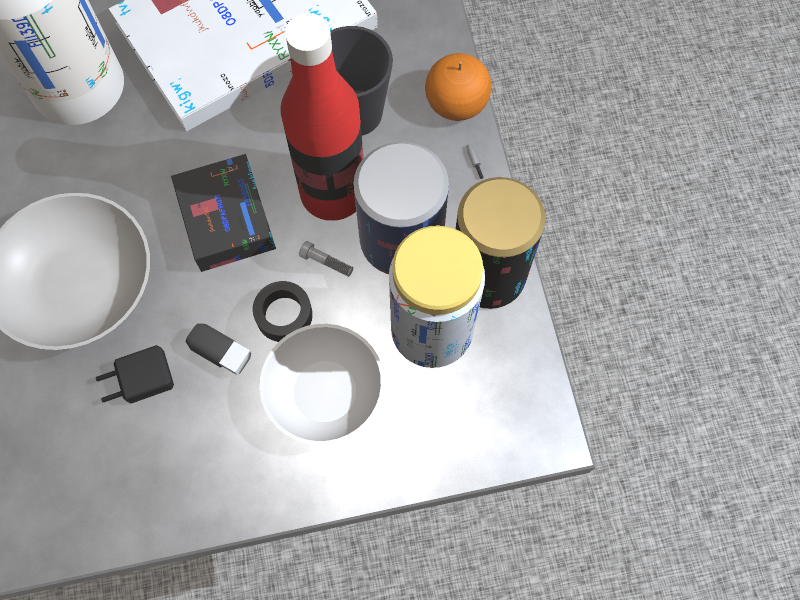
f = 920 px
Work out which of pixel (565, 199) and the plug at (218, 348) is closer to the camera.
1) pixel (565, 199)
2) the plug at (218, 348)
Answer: 2
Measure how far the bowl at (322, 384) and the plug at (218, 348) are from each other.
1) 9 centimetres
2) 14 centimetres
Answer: 1
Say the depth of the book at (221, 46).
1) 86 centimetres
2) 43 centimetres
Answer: 1
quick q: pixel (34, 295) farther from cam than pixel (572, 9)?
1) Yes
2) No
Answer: 2
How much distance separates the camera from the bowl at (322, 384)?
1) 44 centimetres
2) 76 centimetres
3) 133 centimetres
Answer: 2
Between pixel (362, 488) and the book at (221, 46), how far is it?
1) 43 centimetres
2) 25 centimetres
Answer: 1
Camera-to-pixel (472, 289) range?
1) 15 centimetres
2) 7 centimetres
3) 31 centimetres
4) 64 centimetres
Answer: 4
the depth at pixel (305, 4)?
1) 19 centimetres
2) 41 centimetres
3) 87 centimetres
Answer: 3
